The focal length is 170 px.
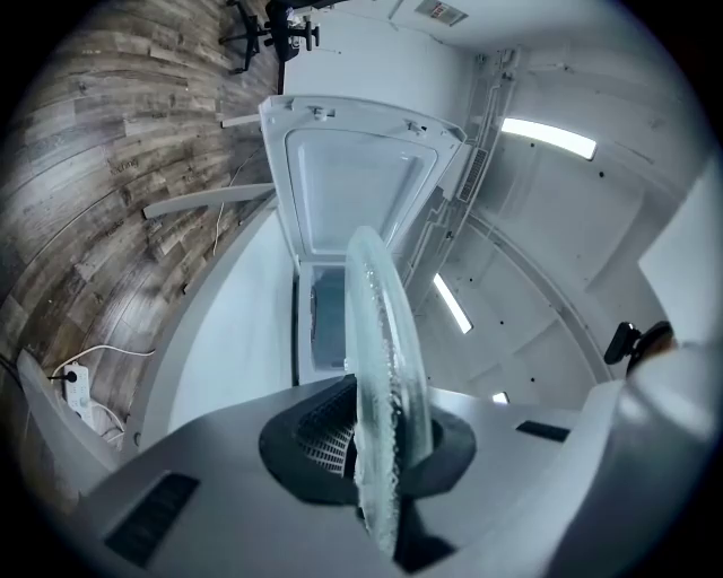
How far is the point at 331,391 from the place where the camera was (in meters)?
0.083

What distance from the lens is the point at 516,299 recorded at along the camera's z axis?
2.049m

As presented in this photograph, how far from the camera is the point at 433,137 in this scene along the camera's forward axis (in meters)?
0.154

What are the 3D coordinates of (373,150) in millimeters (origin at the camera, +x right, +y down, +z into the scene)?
(15, -173, 177)

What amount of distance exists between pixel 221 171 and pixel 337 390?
1551 millimetres

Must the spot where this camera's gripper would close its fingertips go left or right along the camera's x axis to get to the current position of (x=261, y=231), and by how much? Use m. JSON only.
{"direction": "left", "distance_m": 0.147}

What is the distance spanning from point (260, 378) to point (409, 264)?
415.1 cm

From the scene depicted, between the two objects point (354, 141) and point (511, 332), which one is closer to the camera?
point (354, 141)

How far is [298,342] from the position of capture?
0.379 meters

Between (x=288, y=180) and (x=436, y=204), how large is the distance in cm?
361.7

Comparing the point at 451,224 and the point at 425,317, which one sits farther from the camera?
the point at 425,317

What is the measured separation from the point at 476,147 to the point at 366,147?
3.197 metres

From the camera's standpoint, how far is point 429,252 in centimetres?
354.8

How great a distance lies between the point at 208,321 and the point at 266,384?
16.3 centimetres

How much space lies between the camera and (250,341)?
0.180 m

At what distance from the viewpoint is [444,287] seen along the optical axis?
284.1 cm

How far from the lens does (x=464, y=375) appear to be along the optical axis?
113.75 inches

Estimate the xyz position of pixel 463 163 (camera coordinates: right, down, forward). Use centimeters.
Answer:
(165.2, -203.5, 211.6)

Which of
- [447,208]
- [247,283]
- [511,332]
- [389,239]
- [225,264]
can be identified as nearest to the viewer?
[225,264]

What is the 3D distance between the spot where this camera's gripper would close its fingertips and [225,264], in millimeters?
166

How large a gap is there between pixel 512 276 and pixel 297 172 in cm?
310.2

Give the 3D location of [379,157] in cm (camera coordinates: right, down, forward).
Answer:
(2.3, -17.3, 18.9)

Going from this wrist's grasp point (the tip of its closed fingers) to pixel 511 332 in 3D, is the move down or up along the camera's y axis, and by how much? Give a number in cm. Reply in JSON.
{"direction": "down", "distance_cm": 62.9}

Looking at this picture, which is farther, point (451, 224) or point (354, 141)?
point (451, 224)

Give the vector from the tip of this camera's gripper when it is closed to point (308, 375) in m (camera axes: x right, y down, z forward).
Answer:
(-0.129, 0.148, 0.252)

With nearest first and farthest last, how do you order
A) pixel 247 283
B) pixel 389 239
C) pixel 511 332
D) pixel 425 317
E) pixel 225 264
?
1. pixel 225 264
2. pixel 247 283
3. pixel 389 239
4. pixel 511 332
5. pixel 425 317

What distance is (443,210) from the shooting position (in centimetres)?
287.3
